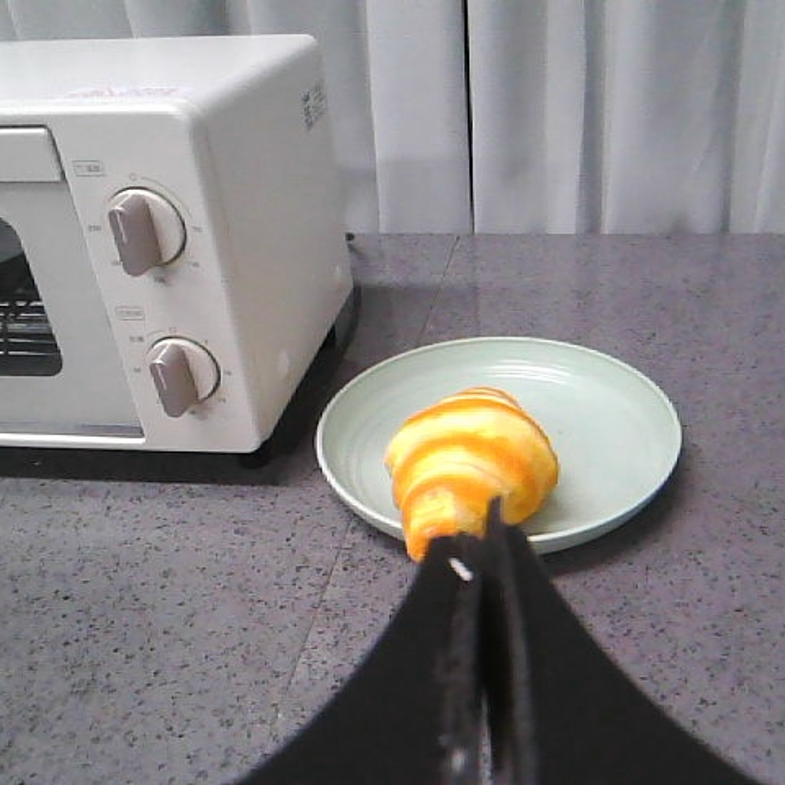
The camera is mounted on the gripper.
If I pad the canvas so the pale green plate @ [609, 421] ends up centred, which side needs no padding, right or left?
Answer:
Left
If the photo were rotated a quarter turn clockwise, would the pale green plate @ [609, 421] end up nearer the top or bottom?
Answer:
Bottom
